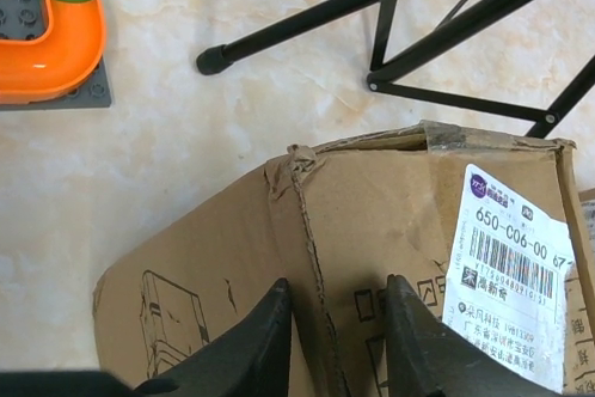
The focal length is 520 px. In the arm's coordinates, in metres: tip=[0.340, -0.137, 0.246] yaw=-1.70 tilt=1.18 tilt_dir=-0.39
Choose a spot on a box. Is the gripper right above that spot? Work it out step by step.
Box: pixel (335, 218)
Spot straight below the gripper: (341, 288)
Gap right in the picture ≈ -0.007 m
Gap up in the picture ≈ 0.018 m
Picture right, in the arm's axes = (cos(yaw), sin(yaw)) = (cos(-1.70), sin(-1.70)) = (-0.129, -0.992)
Picture up, in the arm's axes = (-sin(yaw), cos(yaw)) = (0.992, -0.129)
Move = gap right × picture right + gap up × picture up = -0.007 × (-0.129, -0.992) + 0.018 × (0.992, -0.129) = (0.019, 0.005) m
Target = tip + move = (0.340, -0.137) + (0.019, 0.005) = (0.359, -0.132) m
Distance to move = √(0.019² + 0.005²) = 0.01965 m
Lined up (within 0.02 m)? 0.01965 < 0.02, so yes
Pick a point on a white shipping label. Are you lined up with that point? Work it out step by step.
White shipping label: pixel (510, 262)
Spot straight below the gripper: (341, 288)
Gap right in the picture ≈ 0.076 m
Gap up in the picture ≈ 0.015 m
Picture right, in the arm's axes = (cos(yaw), sin(yaw)) = (cos(-1.70), sin(-1.70)) = (-0.129, -0.992)
Picture up, in the arm's axes = (-sin(yaw), cos(yaw)) = (0.992, -0.129)
Move = gap right × picture right + gap up × picture up = 0.076 × (-0.129, -0.992) + 0.015 × (0.992, -0.129) = (0.005, -0.077) m
Target = tip + move = (0.340, -0.137) + (0.005, -0.077) = (0.345, -0.214) m
Distance to move = √(0.005² + (-0.077)²) = 0.077 m
Lined up (within 0.02 m)? 0.077 ≥ 0.02, so no
